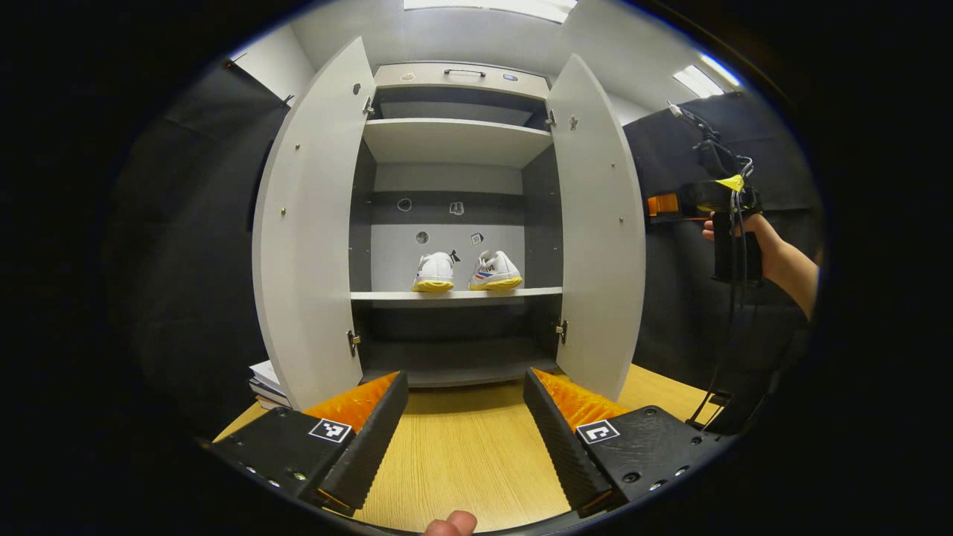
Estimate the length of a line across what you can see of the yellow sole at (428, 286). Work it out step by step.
True size ~ 7.5 cm
Endpoints: (412, 286), (453, 286)
Apparent size = 453 - 412 = 41 px
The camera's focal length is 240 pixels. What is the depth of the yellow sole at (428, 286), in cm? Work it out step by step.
Depth = focal length * true size / apparent size = 240 * 7.5 / 41 = 43.9 cm
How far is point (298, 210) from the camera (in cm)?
22.2
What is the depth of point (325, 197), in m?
0.297
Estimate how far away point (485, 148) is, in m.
0.585
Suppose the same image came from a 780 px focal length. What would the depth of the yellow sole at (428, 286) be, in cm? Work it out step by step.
Depth = focal length * true size / apparent size = 780 * 7.5 / 41 = 142.7 cm
